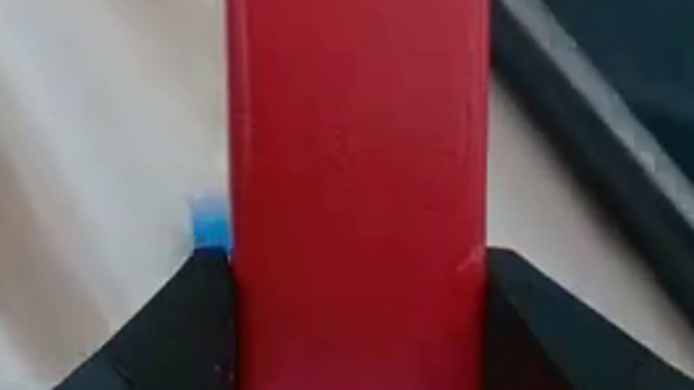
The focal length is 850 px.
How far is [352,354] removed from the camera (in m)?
0.10

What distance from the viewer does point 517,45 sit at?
370 mm

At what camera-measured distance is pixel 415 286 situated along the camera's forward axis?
0.328 feet

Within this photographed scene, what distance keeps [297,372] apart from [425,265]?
0.02m

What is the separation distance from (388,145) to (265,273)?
0.067ft

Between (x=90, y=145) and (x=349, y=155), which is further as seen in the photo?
(x=90, y=145)

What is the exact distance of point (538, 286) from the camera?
0.309ft

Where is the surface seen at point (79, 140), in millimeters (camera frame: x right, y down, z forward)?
(-98, -20, 300)

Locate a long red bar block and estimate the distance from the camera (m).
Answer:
[354, 168], 0.098 m

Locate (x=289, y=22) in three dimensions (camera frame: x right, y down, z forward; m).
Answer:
(-0.007, -0.019, 0.094)

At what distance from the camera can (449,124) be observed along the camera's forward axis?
9.8cm

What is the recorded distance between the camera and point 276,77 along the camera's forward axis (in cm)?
9.5

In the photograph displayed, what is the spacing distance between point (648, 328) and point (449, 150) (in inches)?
10.60

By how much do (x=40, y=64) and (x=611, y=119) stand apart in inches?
9.13

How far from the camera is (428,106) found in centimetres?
9.8

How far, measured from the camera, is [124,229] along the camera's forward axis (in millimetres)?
291

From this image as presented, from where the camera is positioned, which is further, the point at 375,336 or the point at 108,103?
the point at 108,103

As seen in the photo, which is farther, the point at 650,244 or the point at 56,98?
the point at 650,244
